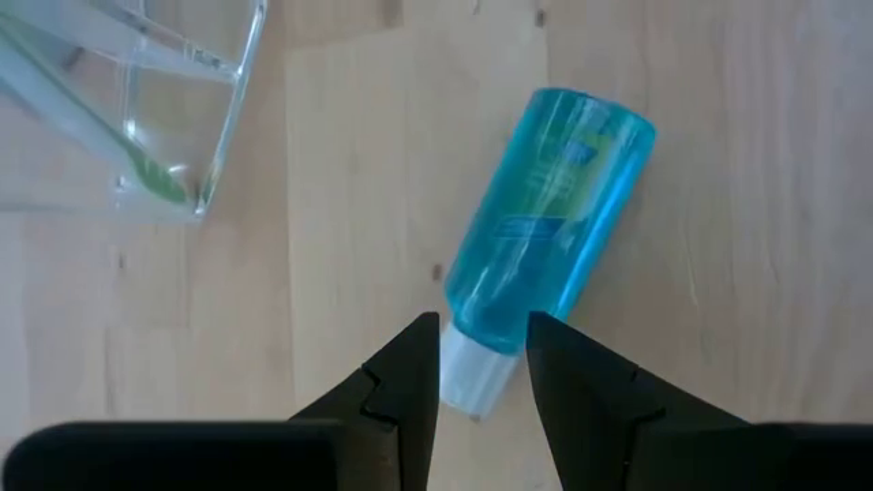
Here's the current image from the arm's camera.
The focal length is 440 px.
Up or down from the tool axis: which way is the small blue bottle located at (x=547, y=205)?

up

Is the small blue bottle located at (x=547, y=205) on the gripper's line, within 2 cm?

no

